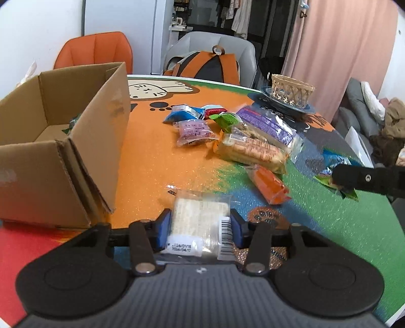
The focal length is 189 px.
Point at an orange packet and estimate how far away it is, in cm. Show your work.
Position in the image: (269, 185)
Edge pixels: (258, 190), (276, 176)
Size in pixels = sqrt((276 - 258)^2 + (190 - 176)^2) = 23 px
Physical size: about 2.5 cm
Depth = focal length * physical size / size in pixels = 189 * 2.5 / 23 = 20.5 cm
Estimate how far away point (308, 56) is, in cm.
123.8
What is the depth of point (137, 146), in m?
0.241
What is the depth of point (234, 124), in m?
0.260
